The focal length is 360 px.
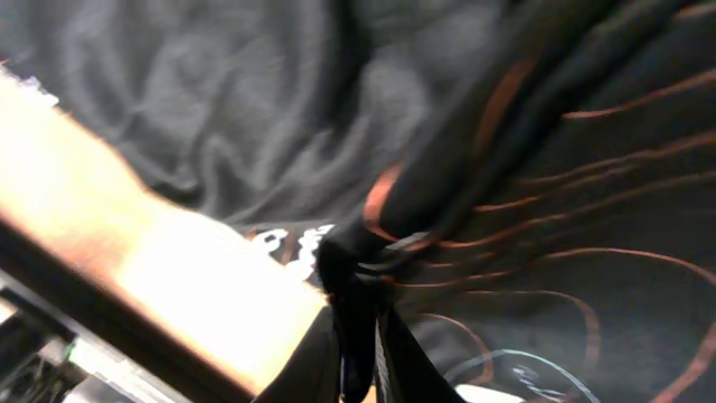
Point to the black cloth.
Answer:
[526,202]

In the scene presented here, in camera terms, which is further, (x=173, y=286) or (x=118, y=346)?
(x=118, y=346)

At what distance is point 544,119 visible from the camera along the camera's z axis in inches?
2.95

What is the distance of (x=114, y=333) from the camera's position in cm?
19.9

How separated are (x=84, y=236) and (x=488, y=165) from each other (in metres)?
0.175

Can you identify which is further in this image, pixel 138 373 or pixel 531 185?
pixel 138 373

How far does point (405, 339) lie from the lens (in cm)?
7.2

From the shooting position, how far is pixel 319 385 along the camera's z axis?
0.189ft

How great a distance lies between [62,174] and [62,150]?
0.013m

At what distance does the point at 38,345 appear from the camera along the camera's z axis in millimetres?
203

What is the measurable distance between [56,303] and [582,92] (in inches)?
9.60

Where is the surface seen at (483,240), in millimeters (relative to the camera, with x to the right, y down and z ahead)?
(33, 10, 92)

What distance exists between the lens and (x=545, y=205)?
8.4 centimetres

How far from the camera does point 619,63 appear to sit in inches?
2.62

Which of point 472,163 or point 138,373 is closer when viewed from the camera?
point 472,163

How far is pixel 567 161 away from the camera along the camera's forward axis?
7.8 cm

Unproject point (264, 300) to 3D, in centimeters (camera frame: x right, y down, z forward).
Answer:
(-3.6, 4.0, 14.6)

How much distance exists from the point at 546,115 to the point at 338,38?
0.151ft
